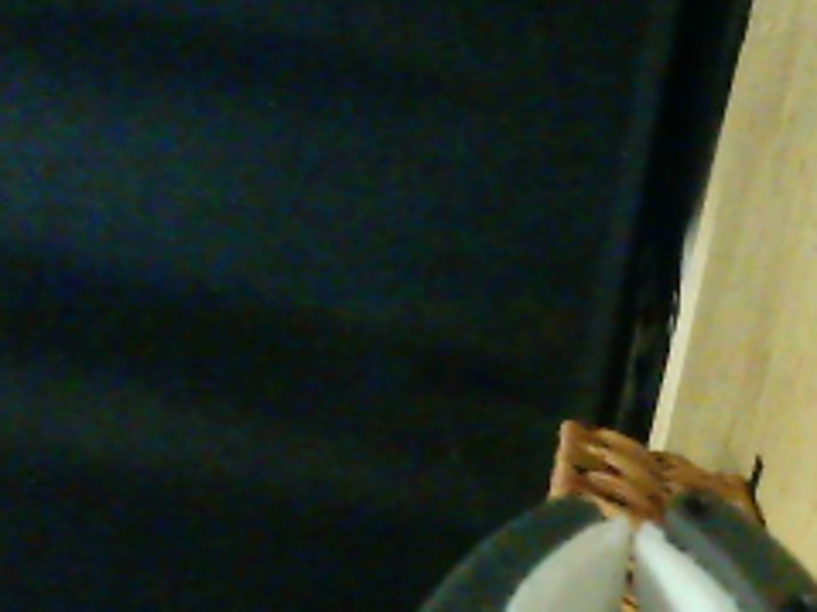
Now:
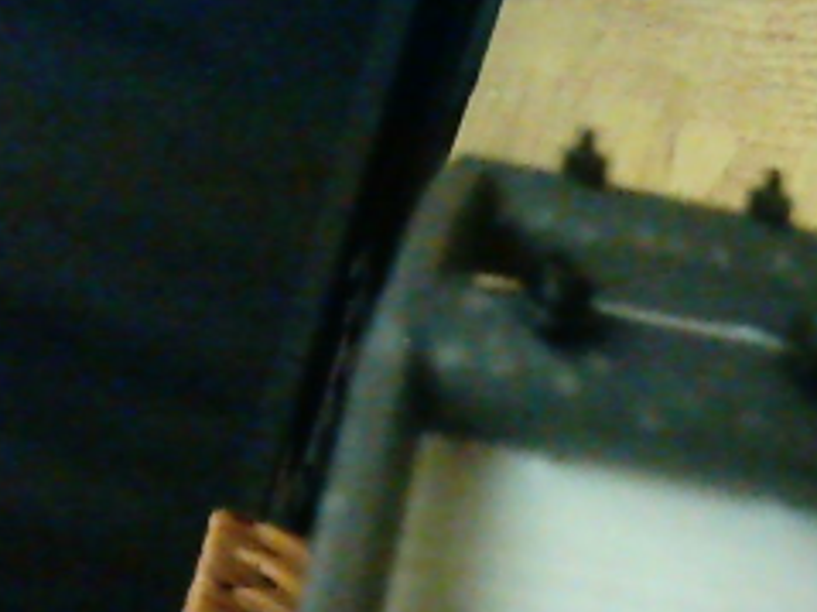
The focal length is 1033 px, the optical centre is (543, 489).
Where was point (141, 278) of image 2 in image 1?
[456, 263]
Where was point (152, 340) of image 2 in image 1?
[468, 320]
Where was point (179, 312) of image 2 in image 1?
[490, 292]
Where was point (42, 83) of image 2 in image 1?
[361, 93]
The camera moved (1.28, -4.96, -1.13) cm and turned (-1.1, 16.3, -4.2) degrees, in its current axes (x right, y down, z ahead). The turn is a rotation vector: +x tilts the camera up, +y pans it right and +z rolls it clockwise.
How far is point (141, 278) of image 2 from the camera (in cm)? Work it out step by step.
Match in image 1: (456, 263)
Lens distortion: too large to triangulate
Estimated depth ≈ 76.4 cm
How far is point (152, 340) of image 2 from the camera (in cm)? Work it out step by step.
Match in image 1: (468, 320)
Lens distortion: too large to triangulate
Estimated depth ≈ 77.8 cm
